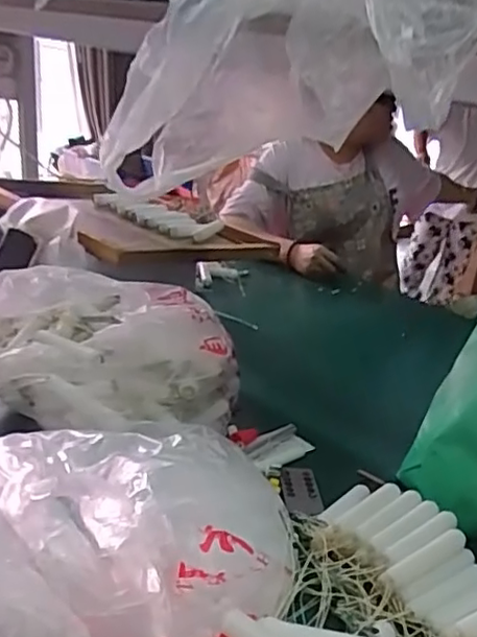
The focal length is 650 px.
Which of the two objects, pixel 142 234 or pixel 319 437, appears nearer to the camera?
pixel 319 437

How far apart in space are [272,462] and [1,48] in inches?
45.33

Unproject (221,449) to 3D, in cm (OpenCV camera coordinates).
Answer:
(-1.4, 11.9, 57.8)

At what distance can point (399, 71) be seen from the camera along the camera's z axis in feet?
1.25

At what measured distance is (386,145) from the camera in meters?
1.68

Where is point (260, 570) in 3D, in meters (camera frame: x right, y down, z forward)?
(0.016, 0.192, 0.470)

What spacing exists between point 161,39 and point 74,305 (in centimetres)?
30.2

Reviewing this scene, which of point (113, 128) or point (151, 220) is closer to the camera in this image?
point (113, 128)

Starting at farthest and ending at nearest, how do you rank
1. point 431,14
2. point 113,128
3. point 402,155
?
1. point 402,155
2. point 113,128
3. point 431,14

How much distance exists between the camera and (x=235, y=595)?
1.500 ft

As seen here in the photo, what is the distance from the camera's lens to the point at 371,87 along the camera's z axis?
18.88 inches

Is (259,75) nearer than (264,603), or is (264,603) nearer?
(264,603)

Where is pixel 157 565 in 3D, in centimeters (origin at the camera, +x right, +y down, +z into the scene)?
(-4.9, 14.8, 37.8)

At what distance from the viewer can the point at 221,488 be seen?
53.1 cm

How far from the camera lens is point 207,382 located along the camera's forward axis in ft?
2.35

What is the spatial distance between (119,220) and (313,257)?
1.440 ft

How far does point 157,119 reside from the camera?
59.4 cm

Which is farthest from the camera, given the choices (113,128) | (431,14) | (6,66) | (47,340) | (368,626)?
(6,66)

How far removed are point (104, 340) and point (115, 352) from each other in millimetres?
17

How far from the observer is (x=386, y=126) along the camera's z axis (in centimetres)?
157.2

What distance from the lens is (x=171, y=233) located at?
1133 millimetres

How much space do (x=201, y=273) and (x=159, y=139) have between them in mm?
714

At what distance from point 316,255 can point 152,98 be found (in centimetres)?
91.5
